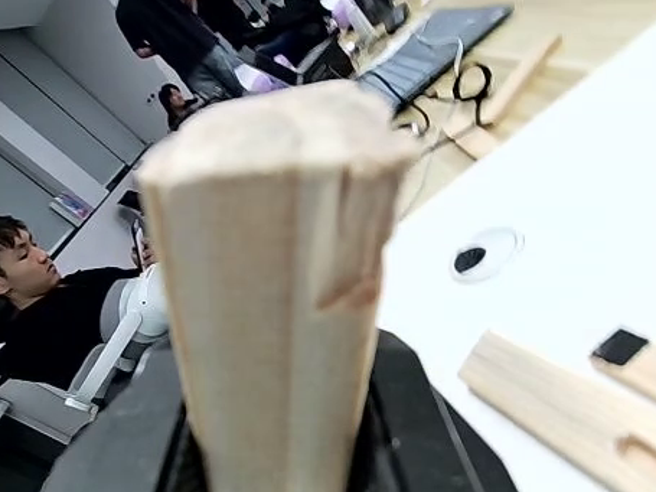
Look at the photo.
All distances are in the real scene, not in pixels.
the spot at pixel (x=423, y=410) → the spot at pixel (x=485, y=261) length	0.306 meters
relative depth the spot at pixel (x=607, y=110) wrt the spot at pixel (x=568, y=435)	0.169 meters
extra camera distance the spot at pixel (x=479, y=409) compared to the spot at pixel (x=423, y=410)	0.197 meters
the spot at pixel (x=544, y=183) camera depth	0.370 meters
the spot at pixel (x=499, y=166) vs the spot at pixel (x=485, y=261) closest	The spot at pixel (x=485, y=261)
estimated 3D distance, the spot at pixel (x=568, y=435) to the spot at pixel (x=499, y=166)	0.269 meters
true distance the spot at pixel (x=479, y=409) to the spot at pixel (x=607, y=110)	0.265 meters
